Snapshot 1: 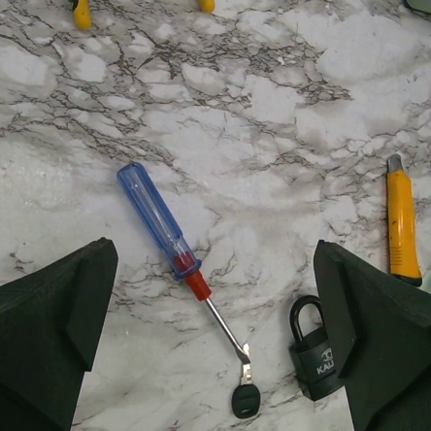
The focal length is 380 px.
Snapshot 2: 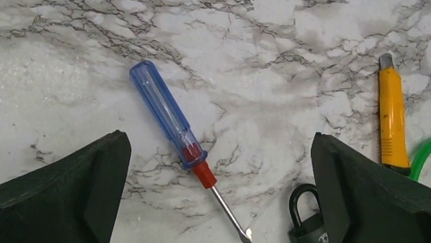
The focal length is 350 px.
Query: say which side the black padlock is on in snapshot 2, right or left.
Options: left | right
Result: right
